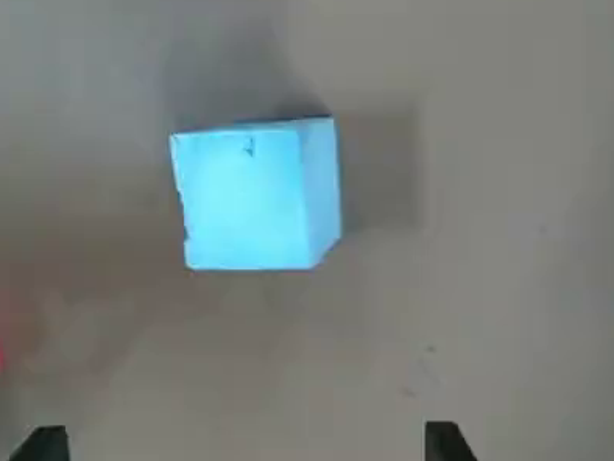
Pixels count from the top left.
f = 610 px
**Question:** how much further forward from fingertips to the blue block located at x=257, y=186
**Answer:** Close to 10.7 centimetres.

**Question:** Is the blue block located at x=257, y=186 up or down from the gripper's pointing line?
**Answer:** You'd move up.

